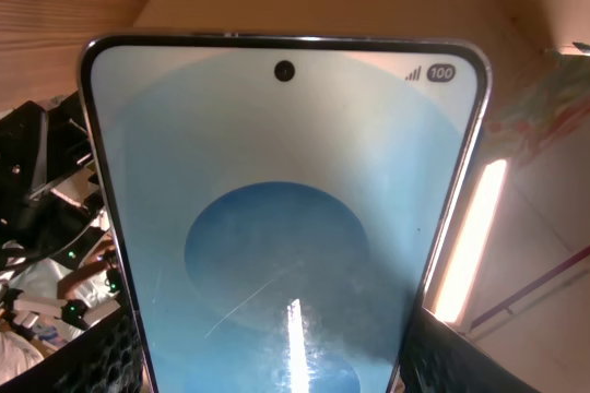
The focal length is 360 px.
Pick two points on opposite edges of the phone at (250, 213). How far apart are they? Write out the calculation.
Actual size: about 6.9 cm
Endpoints: (109, 213), (450, 213)
Size in the image = 450 - 109 = 341 px
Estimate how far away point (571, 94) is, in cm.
227.1
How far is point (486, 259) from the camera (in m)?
1.687
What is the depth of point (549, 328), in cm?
182.5
